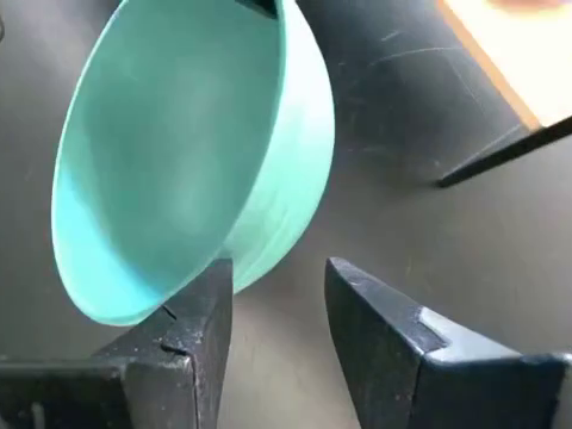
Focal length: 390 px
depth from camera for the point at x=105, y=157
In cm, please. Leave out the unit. 18.4
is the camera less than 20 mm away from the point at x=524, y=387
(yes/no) No
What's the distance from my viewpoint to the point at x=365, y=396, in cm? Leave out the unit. 8.3
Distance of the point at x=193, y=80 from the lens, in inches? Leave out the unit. 7.2
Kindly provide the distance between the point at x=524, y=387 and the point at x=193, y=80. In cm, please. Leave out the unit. 17.6
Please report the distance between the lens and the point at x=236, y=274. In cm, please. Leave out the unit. 12.0
